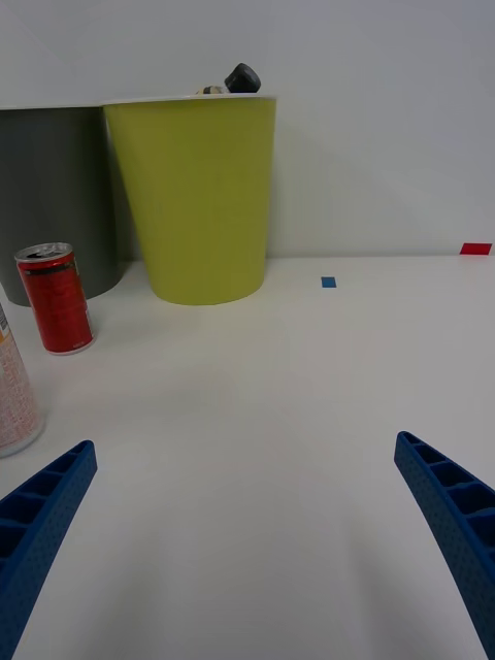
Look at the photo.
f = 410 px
Query: How far from the camera would you say the surface at (x=439, y=314) is (centimeters)? Roughly is fine.
Result: Approximately 47cm.
Query: What's the range from the camera to the surface at (x=213, y=94) (centimeters)? Roughly is fine.
Result: 38cm from the camera.
Query: Of the two, the surface at (x=155, y=368) and the surface at (x=295, y=196), which one is farther back?
Result: The surface at (x=295, y=196) is deeper.
